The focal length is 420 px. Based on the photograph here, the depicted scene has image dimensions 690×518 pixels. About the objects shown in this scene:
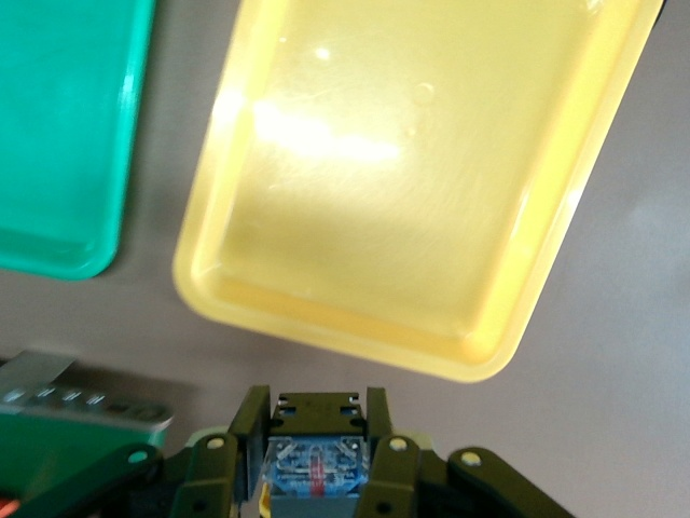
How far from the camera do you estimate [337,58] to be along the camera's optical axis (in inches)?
11.44

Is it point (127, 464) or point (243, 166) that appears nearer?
point (127, 464)

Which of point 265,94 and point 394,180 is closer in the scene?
point 265,94

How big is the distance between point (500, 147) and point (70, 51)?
30.6cm

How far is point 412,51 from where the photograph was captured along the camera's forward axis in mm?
296

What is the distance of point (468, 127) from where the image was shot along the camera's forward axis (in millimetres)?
313

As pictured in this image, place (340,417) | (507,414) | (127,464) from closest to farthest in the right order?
(127,464)
(340,417)
(507,414)

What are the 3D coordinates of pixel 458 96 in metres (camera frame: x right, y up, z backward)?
(0.082, 0.121, -0.307)

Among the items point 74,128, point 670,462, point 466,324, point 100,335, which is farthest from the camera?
point 670,462

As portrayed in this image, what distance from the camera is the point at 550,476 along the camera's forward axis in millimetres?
399

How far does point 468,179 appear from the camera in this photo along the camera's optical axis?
322 mm

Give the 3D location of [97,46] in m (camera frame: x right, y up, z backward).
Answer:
(-0.163, 0.140, -0.270)

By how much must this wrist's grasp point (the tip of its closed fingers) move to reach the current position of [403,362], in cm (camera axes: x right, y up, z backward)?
(5.4, -1.9, -15.9)

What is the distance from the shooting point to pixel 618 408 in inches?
15.48

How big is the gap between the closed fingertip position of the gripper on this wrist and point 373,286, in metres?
0.174

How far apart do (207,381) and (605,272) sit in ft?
1.137

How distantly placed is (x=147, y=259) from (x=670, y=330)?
45.6 centimetres

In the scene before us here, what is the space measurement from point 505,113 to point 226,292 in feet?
0.810

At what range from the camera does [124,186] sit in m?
0.273

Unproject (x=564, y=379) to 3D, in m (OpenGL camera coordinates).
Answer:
(0.197, -0.108, -0.377)

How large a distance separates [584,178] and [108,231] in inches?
13.34

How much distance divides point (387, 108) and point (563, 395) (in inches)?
11.80

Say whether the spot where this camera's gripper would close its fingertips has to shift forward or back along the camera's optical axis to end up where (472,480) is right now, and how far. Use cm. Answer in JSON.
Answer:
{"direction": "back", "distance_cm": 6.3}

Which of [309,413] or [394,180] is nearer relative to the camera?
[309,413]

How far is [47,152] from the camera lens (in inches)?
10.98

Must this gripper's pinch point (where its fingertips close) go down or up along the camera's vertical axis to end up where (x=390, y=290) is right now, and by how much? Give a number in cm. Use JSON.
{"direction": "up", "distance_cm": 3.6}

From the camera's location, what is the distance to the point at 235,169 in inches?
11.43
